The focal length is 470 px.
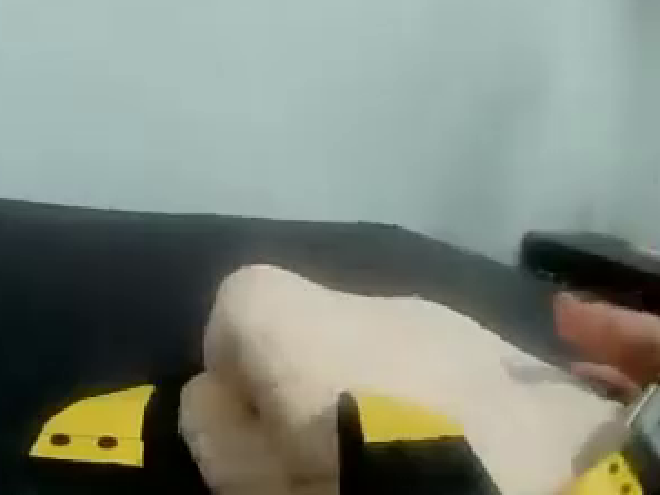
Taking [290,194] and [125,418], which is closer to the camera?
[125,418]

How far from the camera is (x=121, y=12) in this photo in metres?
0.457

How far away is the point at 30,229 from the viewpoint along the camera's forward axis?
37.1 centimetres

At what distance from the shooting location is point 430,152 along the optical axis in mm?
931

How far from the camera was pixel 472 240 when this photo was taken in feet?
3.832

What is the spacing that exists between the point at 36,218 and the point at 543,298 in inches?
24.52

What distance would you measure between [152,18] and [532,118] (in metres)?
1.057

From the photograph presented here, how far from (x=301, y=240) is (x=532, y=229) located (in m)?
1.051

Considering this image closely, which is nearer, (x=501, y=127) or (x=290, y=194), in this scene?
(x=290, y=194)

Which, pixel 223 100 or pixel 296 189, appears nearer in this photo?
pixel 223 100

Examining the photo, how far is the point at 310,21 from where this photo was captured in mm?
641

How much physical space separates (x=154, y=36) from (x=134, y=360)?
421 millimetres

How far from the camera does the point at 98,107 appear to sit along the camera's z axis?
485 millimetres

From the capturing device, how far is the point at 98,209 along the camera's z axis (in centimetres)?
50.8

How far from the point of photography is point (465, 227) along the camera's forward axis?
1.120 m

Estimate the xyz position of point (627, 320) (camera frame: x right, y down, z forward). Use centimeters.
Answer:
(13.6, 3.7, 18.2)

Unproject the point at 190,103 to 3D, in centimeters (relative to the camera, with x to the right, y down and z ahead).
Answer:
(-17.8, -18.4, 56.3)

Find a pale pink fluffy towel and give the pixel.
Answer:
[307,396]
